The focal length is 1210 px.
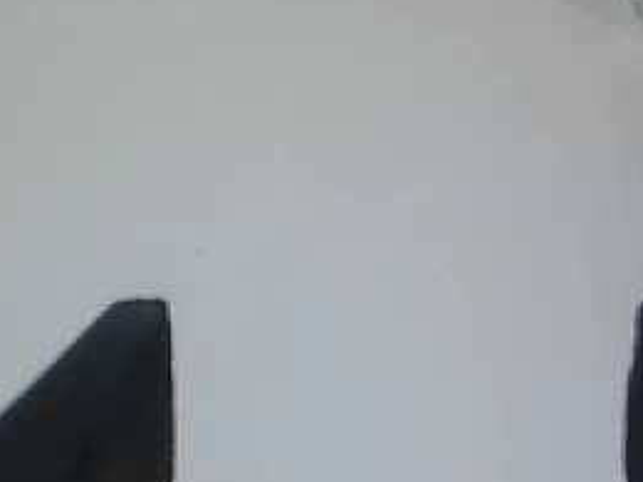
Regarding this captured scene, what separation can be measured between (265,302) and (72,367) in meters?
0.420

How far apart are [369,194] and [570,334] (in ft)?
0.352

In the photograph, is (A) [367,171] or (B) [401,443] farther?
(A) [367,171]

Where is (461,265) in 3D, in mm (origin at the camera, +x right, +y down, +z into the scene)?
(59, 10, 515)

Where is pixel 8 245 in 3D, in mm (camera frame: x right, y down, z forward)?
(-140, 1, 561)

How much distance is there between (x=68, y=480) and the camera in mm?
90

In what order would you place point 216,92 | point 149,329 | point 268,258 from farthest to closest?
1. point 216,92
2. point 268,258
3. point 149,329

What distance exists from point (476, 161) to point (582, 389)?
11.1cm

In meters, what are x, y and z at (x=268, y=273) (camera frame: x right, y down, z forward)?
(-0.023, 0.013, 0.530)

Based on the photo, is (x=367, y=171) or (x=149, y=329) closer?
(x=149, y=329)

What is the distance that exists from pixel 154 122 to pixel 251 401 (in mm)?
148

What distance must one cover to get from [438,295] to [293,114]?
0.116m

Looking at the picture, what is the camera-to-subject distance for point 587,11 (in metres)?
0.562

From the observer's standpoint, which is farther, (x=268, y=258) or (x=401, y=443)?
(x=268, y=258)

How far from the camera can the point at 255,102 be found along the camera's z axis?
1.876ft

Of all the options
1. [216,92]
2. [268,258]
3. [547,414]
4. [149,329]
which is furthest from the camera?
[216,92]

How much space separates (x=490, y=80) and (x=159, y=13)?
0.174 m

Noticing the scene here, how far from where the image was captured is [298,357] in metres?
0.511

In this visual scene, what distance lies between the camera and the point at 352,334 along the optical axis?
510 mm

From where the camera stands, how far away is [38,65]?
1.991 ft

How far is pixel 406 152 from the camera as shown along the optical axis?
545 millimetres

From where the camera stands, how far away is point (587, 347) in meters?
0.490

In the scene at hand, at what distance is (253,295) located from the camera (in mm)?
527
